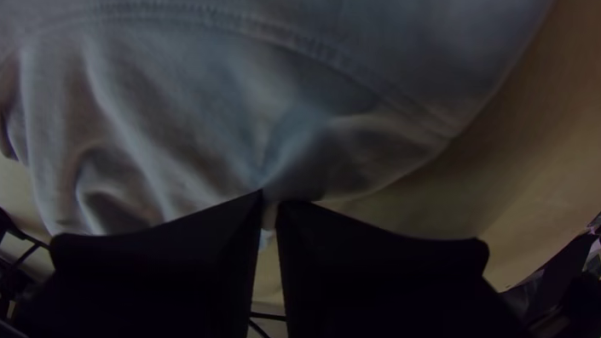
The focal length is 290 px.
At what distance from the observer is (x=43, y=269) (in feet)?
0.788

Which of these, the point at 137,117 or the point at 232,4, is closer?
the point at 232,4

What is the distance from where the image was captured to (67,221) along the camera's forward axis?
100 millimetres

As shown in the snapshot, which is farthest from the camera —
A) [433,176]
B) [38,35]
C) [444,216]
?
[444,216]

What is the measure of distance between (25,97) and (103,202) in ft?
0.171

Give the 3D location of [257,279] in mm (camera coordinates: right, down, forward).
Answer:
(-27, 75, 185)

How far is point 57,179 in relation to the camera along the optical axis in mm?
84

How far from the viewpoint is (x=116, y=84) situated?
6.9 cm

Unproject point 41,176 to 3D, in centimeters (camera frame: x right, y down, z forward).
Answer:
(-10.0, 0.8, 8.2)

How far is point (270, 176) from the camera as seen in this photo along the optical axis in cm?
9.2

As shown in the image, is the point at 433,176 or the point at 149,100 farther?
the point at 433,176

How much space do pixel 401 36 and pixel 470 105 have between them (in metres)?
0.034

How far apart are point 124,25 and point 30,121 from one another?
5.5 cm

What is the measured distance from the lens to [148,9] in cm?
5.5

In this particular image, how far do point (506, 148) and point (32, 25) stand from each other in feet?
0.585

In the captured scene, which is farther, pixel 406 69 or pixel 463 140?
pixel 463 140

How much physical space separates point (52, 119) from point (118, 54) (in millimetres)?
38

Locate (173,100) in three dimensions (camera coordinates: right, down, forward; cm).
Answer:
(-3.5, -1.9, 7.4)

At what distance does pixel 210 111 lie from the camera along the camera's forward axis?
0.257ft

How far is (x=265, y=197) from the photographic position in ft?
0.319

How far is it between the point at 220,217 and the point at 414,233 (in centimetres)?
11.3

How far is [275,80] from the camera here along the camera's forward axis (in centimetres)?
7.0

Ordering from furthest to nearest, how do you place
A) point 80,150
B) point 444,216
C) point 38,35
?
point 444,216 → point 80,150 → point 38,35
